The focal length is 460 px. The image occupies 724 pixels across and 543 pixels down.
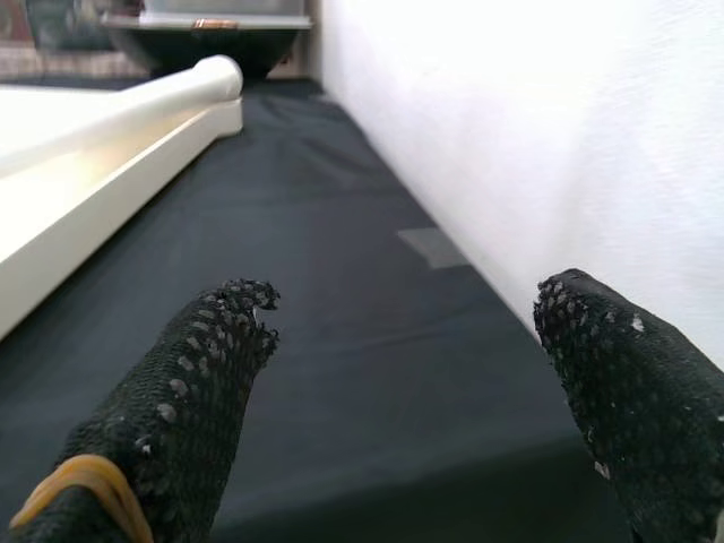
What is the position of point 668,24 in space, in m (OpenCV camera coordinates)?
(0.128, -0.102, 0.191)

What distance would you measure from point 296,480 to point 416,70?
37.2 centimetres

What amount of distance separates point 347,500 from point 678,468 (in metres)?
0.144

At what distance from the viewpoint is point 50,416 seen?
19.5cm

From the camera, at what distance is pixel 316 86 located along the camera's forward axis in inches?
31.69

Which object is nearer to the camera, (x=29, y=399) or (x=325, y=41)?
(x=29, y=399)

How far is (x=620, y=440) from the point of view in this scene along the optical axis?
71mm

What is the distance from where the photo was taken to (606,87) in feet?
0.737

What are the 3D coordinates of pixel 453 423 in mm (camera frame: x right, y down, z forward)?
(41, 71, 206)

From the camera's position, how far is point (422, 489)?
0.186 metres

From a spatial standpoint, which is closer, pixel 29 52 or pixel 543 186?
pixel 543 186

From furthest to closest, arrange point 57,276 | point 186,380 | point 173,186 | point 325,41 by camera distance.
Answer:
point 325,41, point 173,186, point 57,276, point 186,380

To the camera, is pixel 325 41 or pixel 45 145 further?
pixel 325 41

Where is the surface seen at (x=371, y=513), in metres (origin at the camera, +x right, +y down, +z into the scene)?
(0.004, 0.099, 0.184)

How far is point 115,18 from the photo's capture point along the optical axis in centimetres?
77.1

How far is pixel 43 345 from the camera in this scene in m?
0.229

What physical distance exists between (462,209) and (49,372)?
29.2 cm

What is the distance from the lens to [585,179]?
9.67 inches

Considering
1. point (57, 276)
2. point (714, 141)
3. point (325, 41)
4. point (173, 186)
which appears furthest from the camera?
point (325, 41)

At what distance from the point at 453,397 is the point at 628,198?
0.421 ft

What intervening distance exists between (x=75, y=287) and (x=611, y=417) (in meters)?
0.294

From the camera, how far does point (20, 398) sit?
201 millimetres

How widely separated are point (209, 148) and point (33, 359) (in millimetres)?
343
